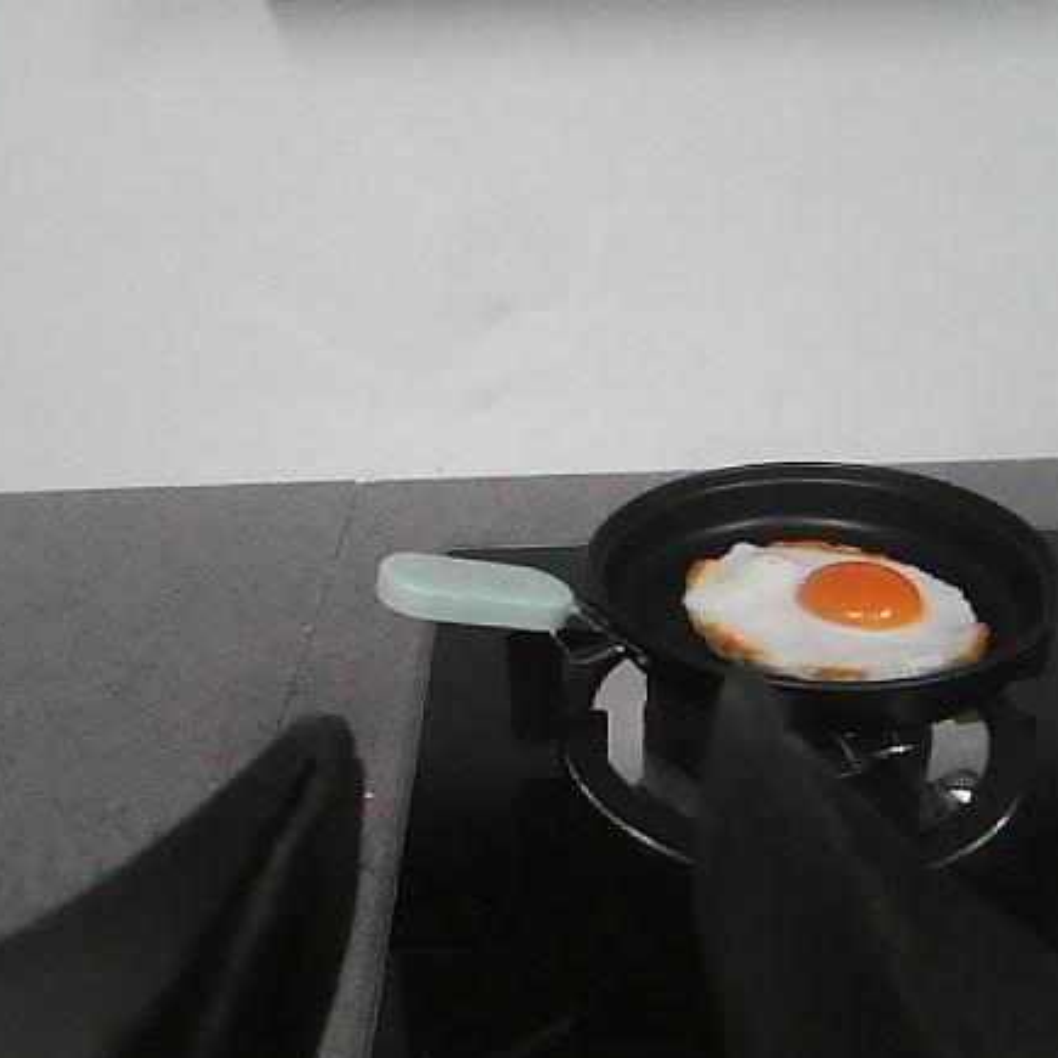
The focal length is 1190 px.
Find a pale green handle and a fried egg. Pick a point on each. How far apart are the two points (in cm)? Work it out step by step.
Pale green handle: pixel (443, 589), depth: about 36.7 cm
Fried egg: pixel (811, 609), depth: about 42.7 cm
Gap across the image: about 12.6 cm
Depth gap = 42.7 - 36.7 = 6.0 cm
Total distance = sqrt(gap across the image^2 + depth gap^2) = sqrt(12.6^2 + 6.0^2) = 14.0 cm
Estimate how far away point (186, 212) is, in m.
0.65
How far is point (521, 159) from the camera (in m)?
0.64
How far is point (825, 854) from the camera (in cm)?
9.3
